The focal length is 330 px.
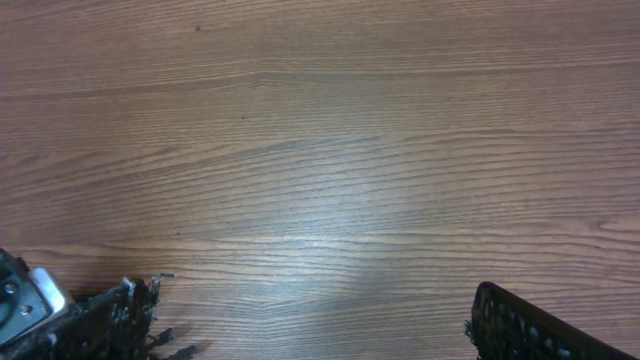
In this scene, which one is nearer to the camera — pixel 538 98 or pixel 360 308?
pixel 360 308

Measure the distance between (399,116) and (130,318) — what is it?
0.384 meters

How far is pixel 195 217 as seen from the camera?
0.395 m

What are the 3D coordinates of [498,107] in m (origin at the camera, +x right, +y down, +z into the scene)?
(0.231, -0.090, 0.412)

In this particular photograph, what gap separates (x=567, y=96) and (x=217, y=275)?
19.24 inches

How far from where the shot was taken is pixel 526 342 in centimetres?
7.3

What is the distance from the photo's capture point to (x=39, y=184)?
1.366 ft

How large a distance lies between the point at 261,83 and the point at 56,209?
0.306 metres

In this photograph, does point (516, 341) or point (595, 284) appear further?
point (595, 284)

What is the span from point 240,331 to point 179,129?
0.861 feet

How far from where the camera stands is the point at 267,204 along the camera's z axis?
0.394 meters

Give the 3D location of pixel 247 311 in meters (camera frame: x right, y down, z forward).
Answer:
(-0.078, 0.150, 0.363)

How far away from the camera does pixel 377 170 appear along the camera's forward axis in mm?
398

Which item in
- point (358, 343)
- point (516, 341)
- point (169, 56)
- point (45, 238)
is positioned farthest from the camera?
point (169, 56)

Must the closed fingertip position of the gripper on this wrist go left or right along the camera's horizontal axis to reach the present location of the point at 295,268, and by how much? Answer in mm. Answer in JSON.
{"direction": "left", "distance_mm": 25}

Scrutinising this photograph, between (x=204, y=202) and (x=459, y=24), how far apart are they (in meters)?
0.417

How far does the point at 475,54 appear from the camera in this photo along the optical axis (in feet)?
1.422

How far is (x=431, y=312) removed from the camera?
0.353 m

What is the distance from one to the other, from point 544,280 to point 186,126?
1.531 feet

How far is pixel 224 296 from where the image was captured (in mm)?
369

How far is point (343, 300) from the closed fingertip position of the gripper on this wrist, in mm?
287

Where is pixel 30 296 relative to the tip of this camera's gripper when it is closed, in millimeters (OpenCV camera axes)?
(-201, 48, 130)

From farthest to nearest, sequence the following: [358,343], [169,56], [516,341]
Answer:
[169,56]
[358,343]
[516,341]

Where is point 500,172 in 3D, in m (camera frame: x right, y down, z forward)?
(0.221, -0.007, 0.390)

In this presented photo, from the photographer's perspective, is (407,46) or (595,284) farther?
(407,46)

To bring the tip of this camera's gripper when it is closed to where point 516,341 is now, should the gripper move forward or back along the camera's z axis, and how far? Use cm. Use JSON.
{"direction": "back", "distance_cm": 1.8}

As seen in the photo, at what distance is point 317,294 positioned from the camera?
0.364m
